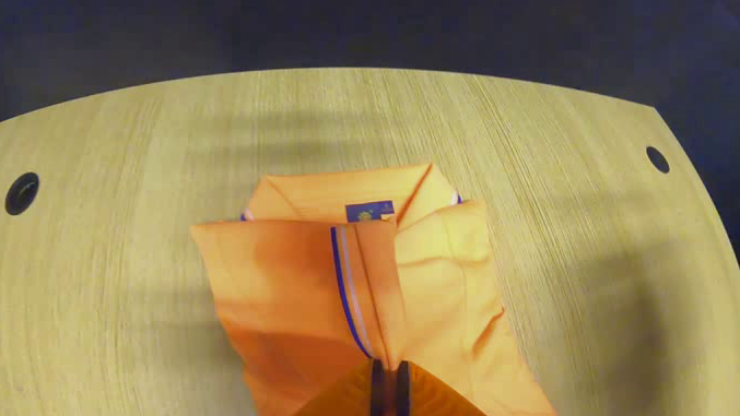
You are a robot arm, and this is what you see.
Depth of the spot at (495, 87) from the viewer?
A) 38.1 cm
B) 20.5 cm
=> A
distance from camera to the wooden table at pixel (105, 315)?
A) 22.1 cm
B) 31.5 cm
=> A
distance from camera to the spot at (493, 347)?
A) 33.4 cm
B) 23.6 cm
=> B
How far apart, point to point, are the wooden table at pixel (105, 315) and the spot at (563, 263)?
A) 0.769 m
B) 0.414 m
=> B
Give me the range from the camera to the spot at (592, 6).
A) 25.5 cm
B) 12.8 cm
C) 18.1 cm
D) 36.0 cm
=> A
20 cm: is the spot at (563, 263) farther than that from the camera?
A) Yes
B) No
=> A
